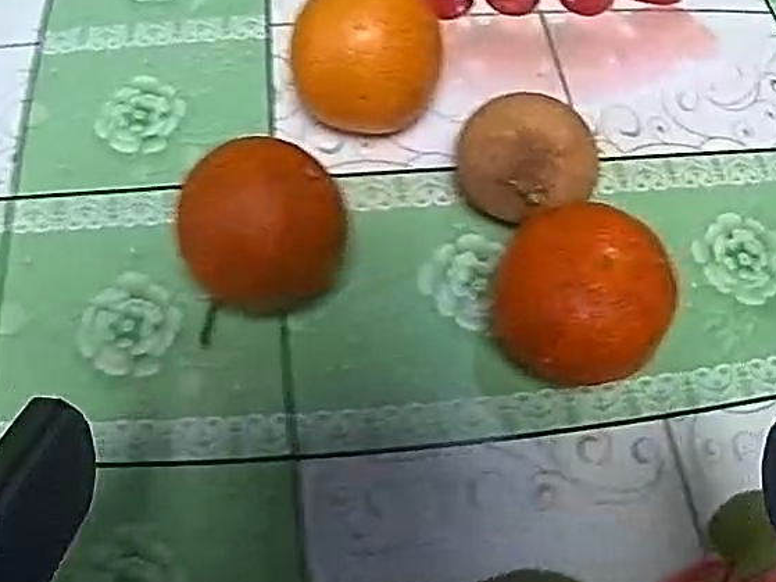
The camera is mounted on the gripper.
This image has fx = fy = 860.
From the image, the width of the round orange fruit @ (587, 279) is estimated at 0.031 meters.
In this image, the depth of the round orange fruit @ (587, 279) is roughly 0.139 meters.
